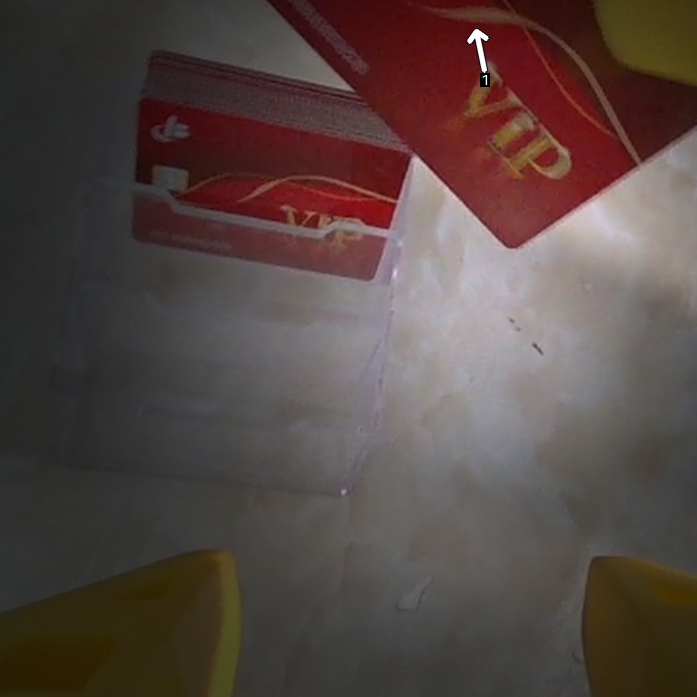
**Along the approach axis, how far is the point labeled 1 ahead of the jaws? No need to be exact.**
9 centimeters along the approach axis.

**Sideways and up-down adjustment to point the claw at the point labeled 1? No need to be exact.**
1 centimeter to the right and 6 centimeters up, then it's aligned.

